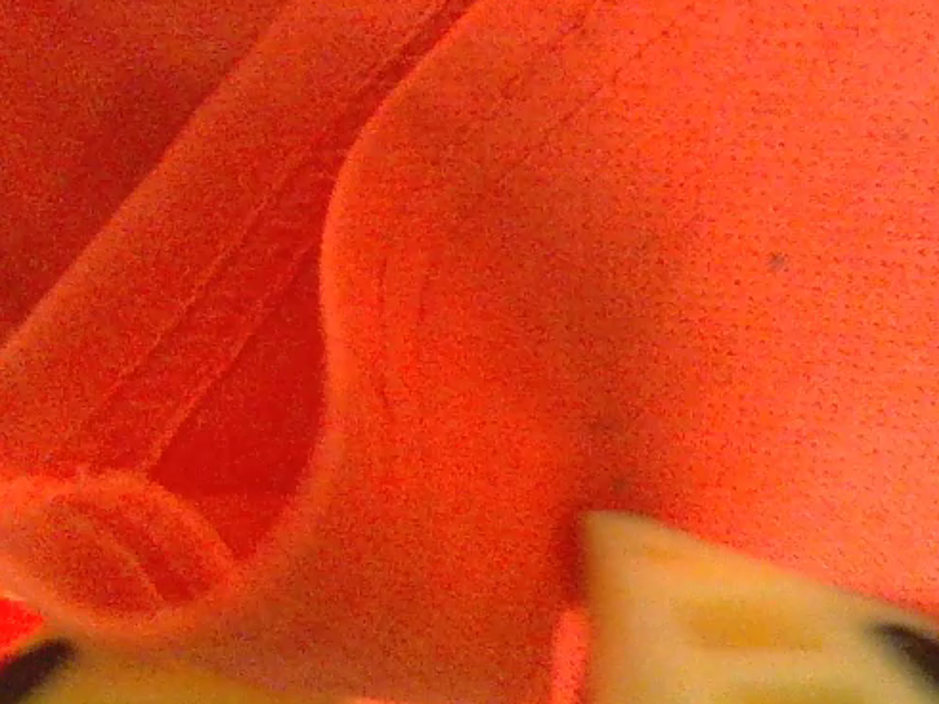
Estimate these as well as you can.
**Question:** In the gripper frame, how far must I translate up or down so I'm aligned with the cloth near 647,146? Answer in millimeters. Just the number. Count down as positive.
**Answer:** -49

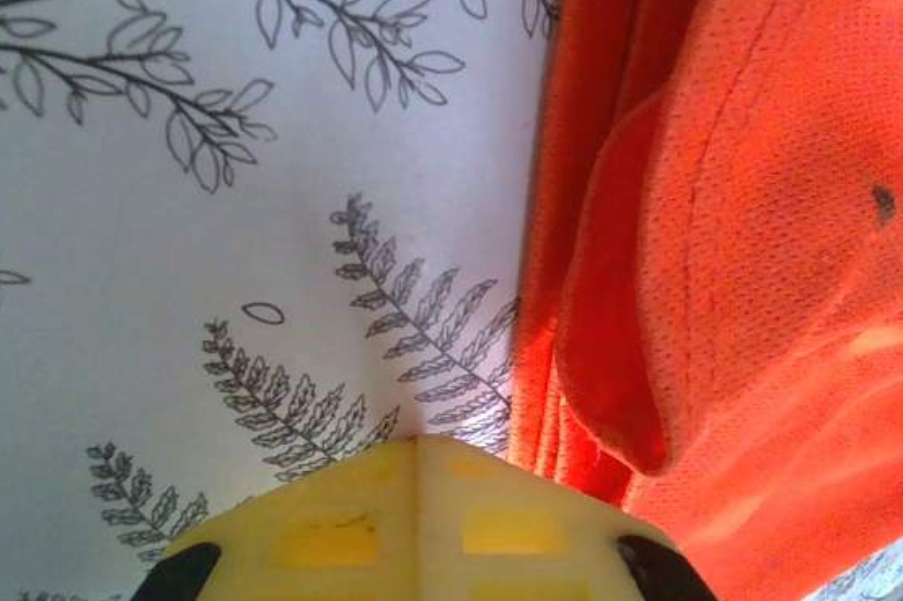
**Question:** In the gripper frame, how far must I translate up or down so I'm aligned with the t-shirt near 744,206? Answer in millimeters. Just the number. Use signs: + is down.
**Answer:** -40

